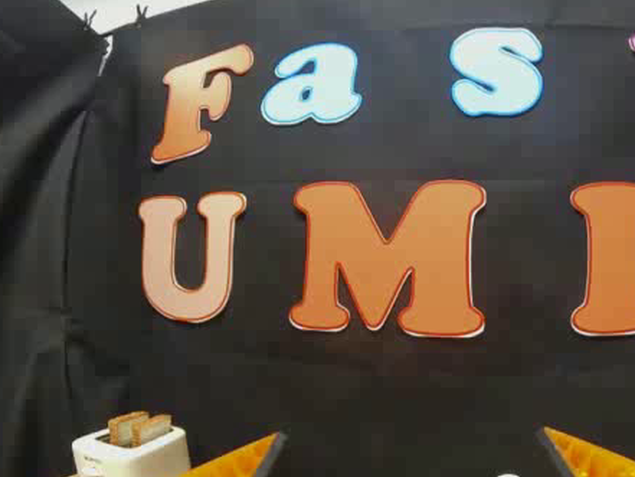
Operator: How far does the camera sit from the spot at x=48, y=349?
Robot: 0.994 m
Operator: Can you measure the spot at x=557, y=79 to the spot at x=164, y=172?
Robot: 0.858 m
Operator: The spot at x=389, y=421 vs the spot at x=77, y=75, which is nearer the lens?
Robot: the spot at x=389, y=421
